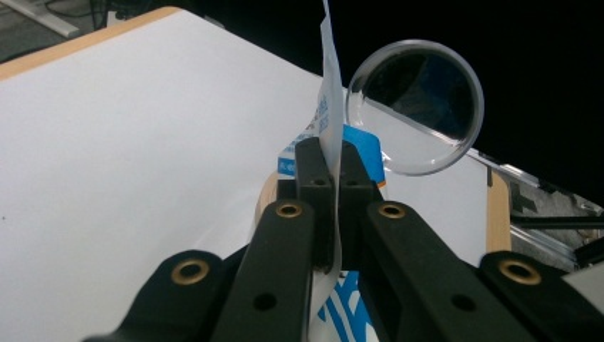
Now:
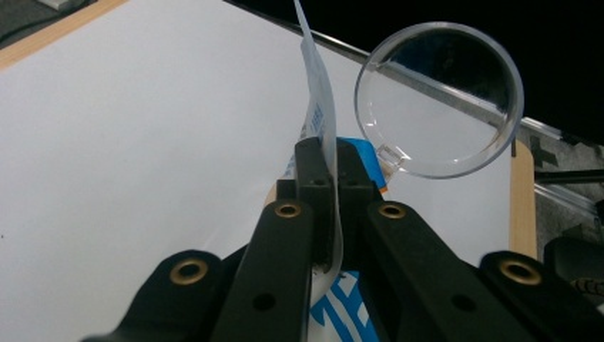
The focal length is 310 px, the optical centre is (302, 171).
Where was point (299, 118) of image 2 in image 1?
[292, 137]
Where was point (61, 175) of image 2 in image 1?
[62, 170]
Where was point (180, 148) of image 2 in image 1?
[178, 154]
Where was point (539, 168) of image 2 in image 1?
[519, 213]
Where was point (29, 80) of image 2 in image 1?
[41, 84]
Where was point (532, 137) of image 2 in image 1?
[511, 183]
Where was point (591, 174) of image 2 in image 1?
[568, 221]
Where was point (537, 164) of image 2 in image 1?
[517, 208]
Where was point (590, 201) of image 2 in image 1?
[569, 248]
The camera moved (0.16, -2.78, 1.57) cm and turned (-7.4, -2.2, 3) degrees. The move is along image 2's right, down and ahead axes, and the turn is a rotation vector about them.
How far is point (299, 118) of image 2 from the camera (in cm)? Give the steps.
In image 1: (292, 137)
Lens distortion: small
Corrected for the turn = (292, 137) rotated by (7.4, 2.2, -3) degrees = (301, 96)
Shift in y = 96 − 118 = -22 px
Pixels from centre = 96 − 171 = -75 px
Depth = (focal length × move down − pixels from centre × move ahead) ÷ shift = (310 × (-2.78) − (-75) × 1.57) ÷ (-22) = (-861.8 − (-117.75)) ÷ (-22) = -744.05 ÷ (-22) = 33.8 cm
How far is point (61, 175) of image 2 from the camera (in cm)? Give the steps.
In image 1: (62, 170)
Lens distortion: small
Corrected for the turn = (62, 170) rotated by (7.4, 2.2, -3) degrees = (78, 142)
Shift in y = 142 − 175 = -33 px
Pixels from centre = 142 − 171 = -29 px
Depth = (focal length × move down − pixels from centre × move ahead) ÷ shift = (310 × (-2.78) − (-29) × 1.57) ÷ (-33) = (-861.8 − (-45.53)) ÷ (-33) = -816.27 ÷ (-33) = 24.7 cm
